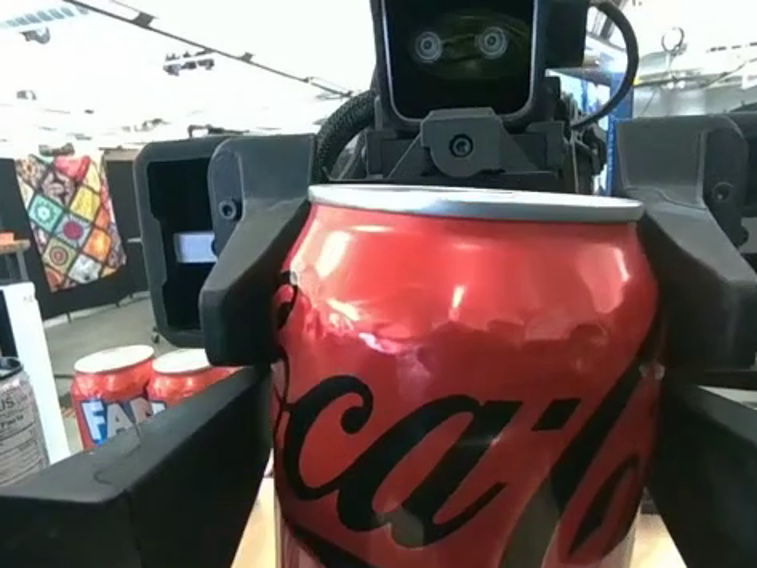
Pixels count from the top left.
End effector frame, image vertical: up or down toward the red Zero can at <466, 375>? up
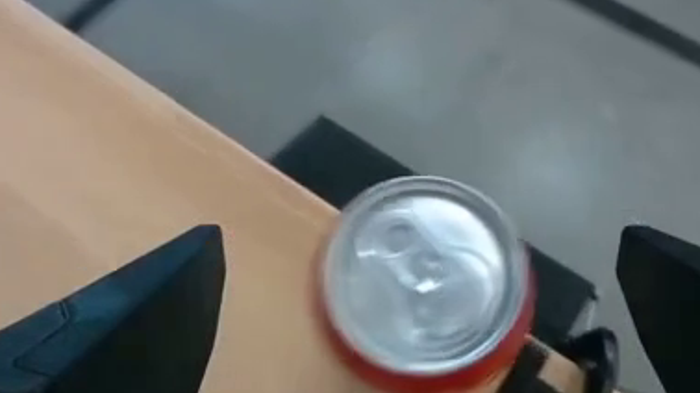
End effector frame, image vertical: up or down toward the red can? down
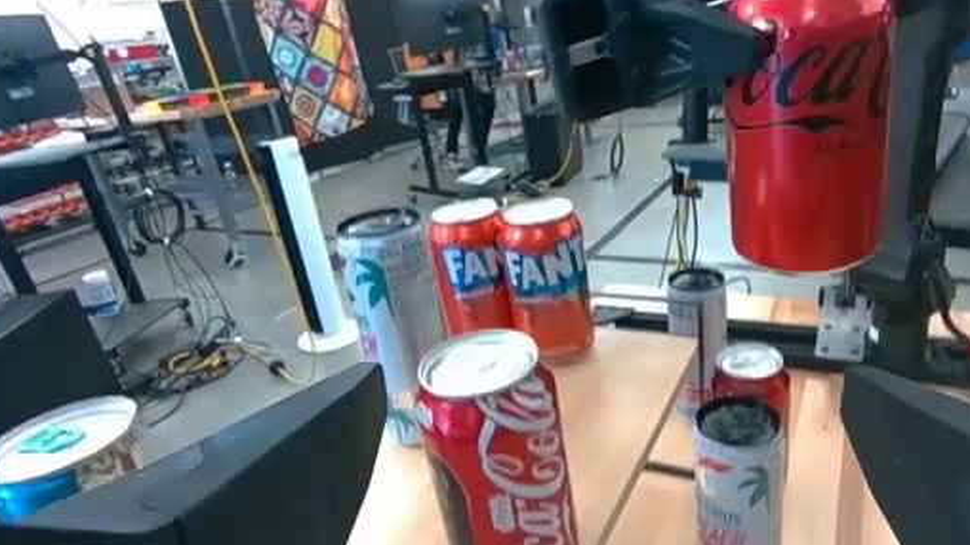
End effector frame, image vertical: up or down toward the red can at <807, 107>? up
